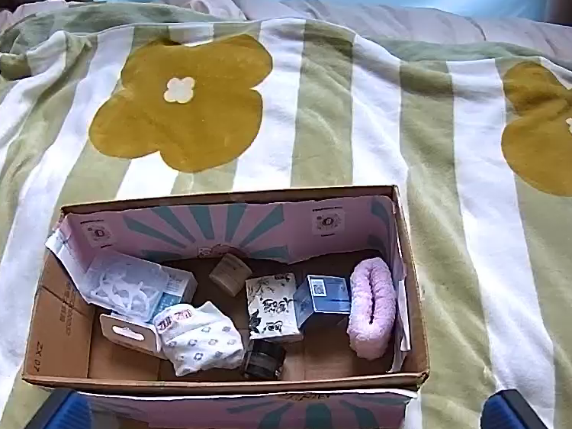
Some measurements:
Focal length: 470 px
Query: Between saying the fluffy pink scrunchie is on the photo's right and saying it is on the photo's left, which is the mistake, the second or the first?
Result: the second
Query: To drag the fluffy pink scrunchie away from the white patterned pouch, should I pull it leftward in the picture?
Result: no
